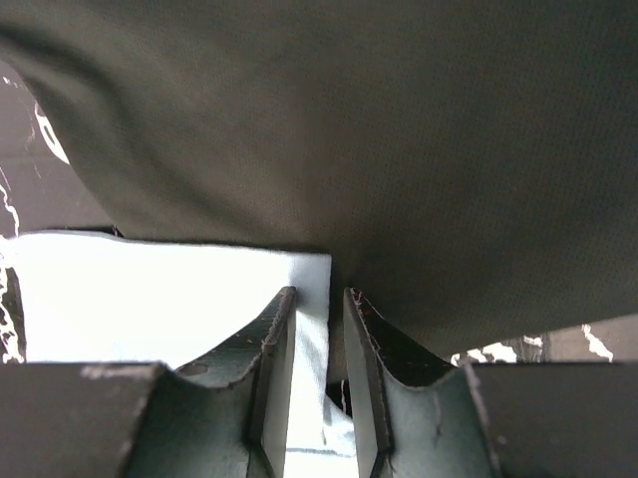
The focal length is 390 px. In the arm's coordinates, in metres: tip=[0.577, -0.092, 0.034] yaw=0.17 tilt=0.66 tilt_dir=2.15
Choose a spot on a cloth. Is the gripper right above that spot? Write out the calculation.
Cloth: pixel (107, 298)
Spot straight below the gripper: (321, 290)
Gap right in the picture ~ -0.116 m
Gap up in the picture ~ -0.021 m
Picture right, in the arm's axes = (cos(yaw), sin(yaw)) = (cos(0.17), sin(0.17)) = (0.986, 0.169)
Picture up, in the arm's axes = (-sin(yaw), cos(yaw)) = (-0.169, 0.986)
Move = gap right * picture right + gap up * picture up = -0.116 * (0.986, 0.169) + (-0.021) * (-0.169, 0.986) = (-0.111, -0.040) m
New position = tip + move = (0.577, -0.092) + (-0.111, -0.040) = (0.466, -0.132) m
Length of the move = sqrt((-0.111)**2 + (-0.040)**2) = 0.118 m
Lined up (within 0.02 m)? 0.118 >= 0.02, so no
